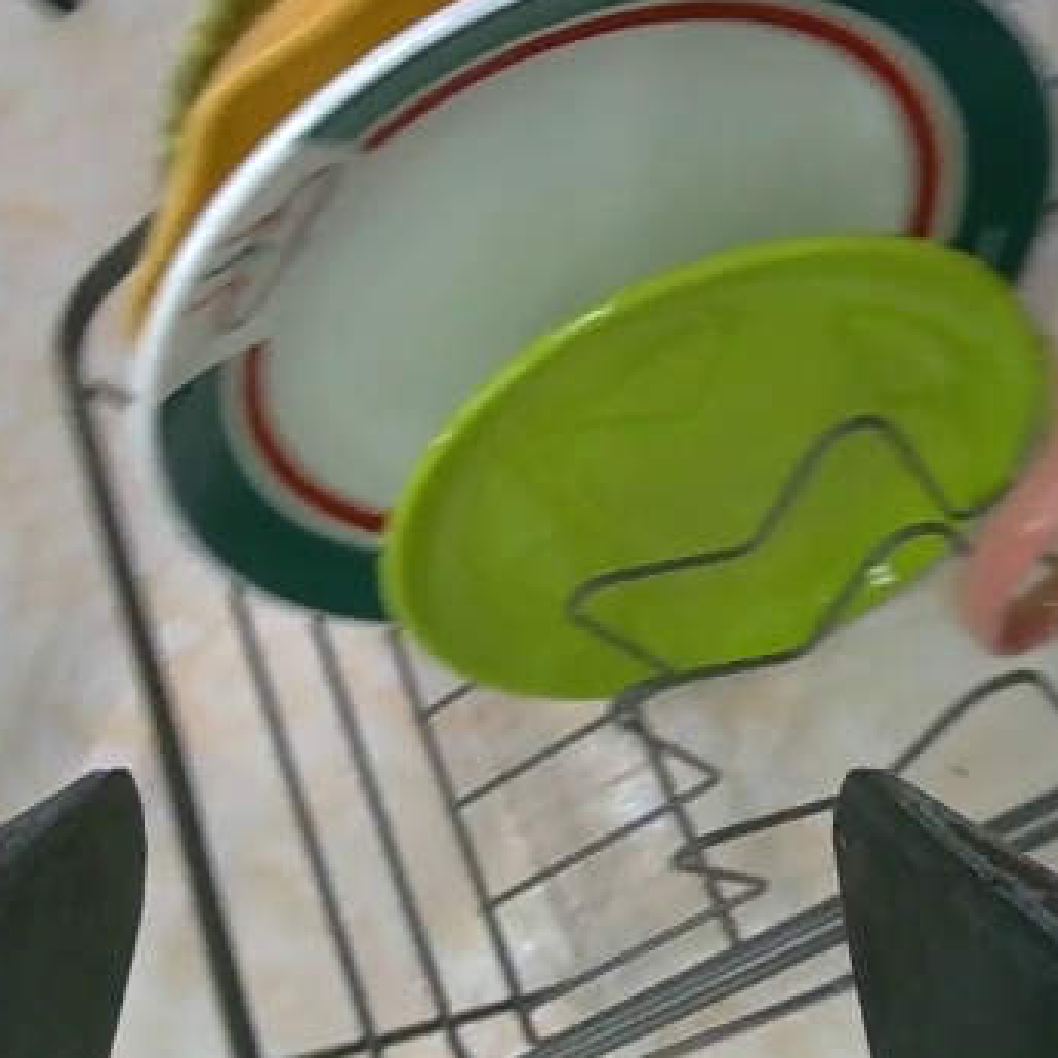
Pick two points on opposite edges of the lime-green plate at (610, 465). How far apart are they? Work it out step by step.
Actual size ≈ 14.4 cm
Edges: (413, 633), (1017, 301)
Apparent size = √((1017 − 413)² + (633 − 301)²) = 689 px
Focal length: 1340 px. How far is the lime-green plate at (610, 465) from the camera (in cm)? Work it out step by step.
Depth = focal length × actual size / apparent size = 1340 × 14.4 / 689 = 28.0 cm
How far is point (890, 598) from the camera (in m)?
0.352
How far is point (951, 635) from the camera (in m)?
0.342
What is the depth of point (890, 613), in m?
0.351
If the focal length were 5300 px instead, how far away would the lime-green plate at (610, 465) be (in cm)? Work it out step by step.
Depth = focal length × actual size / apparent size = 5300 × 14.4 / 689 = 110.8 cm
